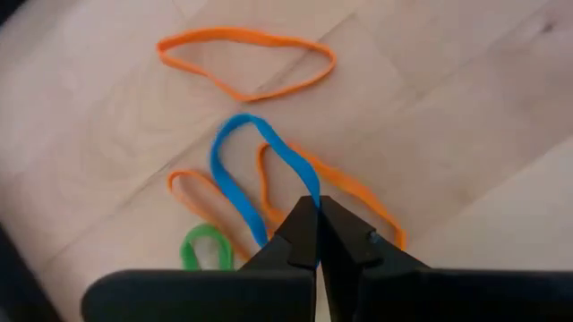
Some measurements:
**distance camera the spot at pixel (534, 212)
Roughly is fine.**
116 mm

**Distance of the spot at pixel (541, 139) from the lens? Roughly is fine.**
115 mm

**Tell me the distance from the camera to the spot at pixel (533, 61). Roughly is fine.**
115 mm

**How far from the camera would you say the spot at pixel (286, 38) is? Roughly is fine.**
129 mm

